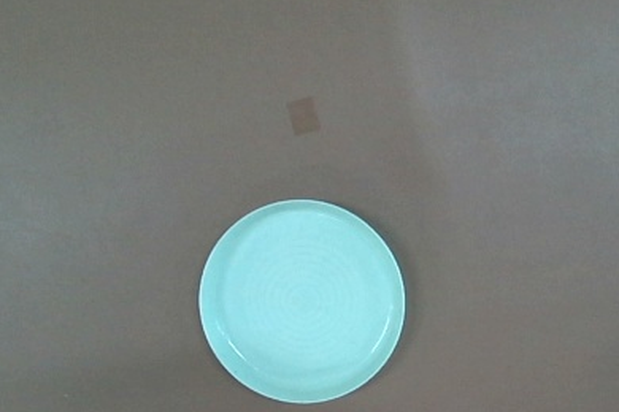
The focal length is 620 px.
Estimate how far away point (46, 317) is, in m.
0.57
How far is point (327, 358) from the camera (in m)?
0.57
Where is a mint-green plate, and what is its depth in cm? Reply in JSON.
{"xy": [302, 282], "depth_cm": 56.4}
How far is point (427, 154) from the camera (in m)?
0.55
